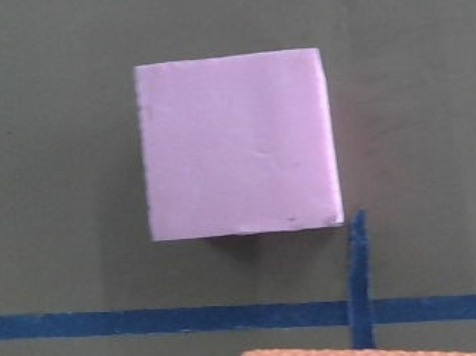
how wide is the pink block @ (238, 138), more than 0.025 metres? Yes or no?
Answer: yes
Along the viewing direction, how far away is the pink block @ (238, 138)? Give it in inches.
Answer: 8.9
